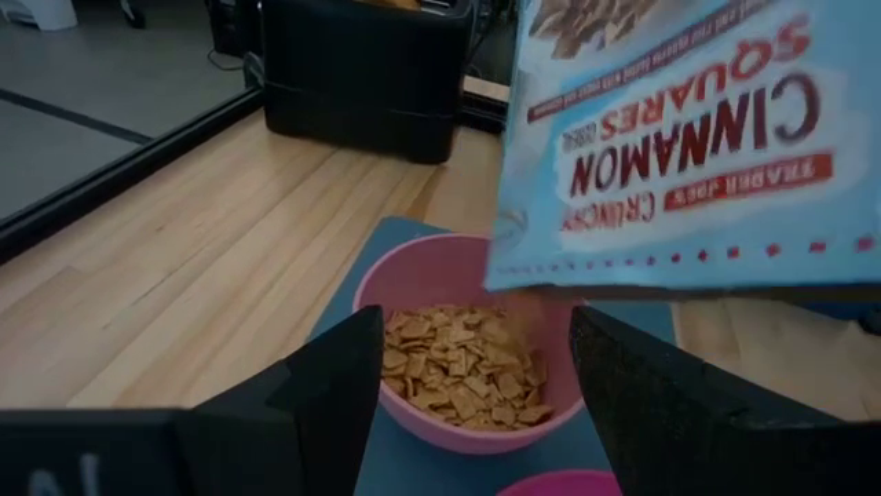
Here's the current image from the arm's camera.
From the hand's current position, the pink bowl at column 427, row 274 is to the left.
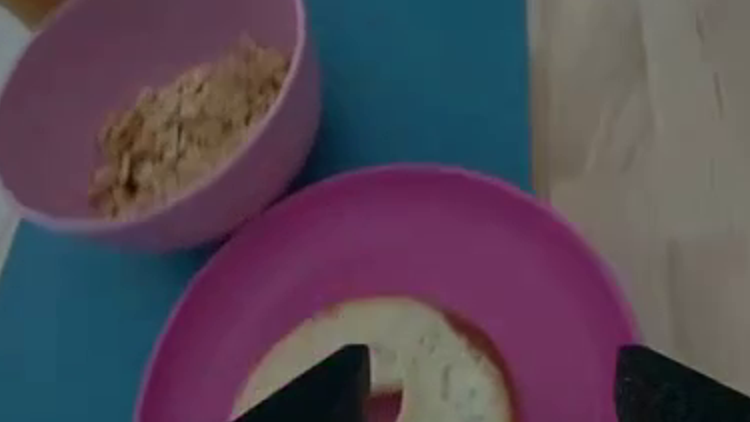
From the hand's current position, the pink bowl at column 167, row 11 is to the left.
